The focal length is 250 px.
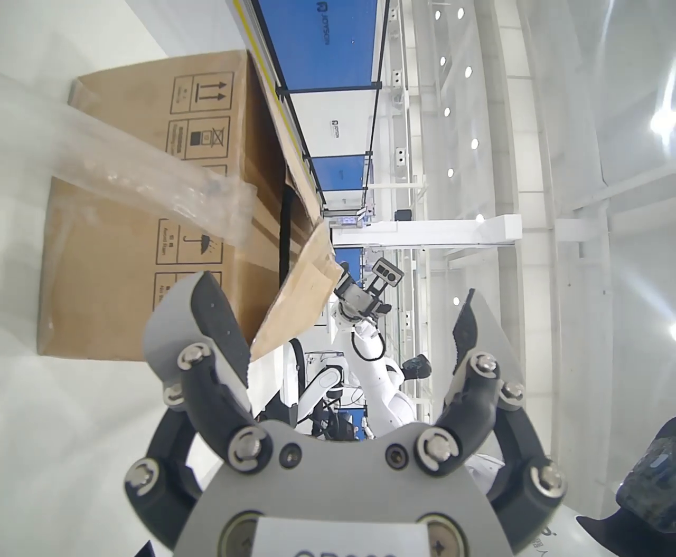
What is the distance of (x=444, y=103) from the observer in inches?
238.36

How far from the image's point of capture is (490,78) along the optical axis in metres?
4.980

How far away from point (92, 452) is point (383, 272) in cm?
49.6

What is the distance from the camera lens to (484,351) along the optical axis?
0.090m

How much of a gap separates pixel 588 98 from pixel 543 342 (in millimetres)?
4272

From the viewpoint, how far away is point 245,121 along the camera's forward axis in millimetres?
173

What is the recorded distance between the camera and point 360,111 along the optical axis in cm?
319.6

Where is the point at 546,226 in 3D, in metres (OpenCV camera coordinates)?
(3.897, -1.004, 4.722)

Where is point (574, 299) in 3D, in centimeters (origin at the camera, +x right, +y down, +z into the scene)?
(401.8, 36.8, 421.9)

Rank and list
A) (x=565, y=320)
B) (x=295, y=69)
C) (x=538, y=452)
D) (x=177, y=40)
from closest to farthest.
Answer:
(x=538, y=452)
(x=177, y=40)
(x=295, y=69)
(x=565, y=320)

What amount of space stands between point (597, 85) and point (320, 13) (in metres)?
4.470

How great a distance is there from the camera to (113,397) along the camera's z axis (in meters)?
0.236

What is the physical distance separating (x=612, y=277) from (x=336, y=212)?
5.571 m

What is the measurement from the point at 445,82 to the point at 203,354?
26.096 feet

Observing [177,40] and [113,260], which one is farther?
[177,40]

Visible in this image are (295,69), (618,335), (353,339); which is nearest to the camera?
(353,339)

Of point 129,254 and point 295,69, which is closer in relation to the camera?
point 129,254

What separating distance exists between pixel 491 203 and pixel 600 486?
530.6 cm

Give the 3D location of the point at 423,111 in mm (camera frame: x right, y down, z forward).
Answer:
(1976, -4221, 6232)

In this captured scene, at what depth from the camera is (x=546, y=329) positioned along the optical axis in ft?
15.345

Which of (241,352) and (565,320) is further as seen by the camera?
(565,320)

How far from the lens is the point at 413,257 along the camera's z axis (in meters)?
7.220

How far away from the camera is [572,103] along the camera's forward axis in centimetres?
392.4
